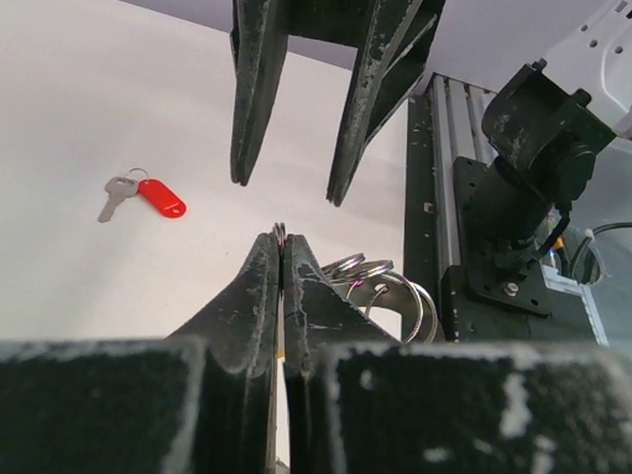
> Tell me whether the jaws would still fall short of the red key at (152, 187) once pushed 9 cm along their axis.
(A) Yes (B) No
(A)
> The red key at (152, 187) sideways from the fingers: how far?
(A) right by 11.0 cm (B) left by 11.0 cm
(B)
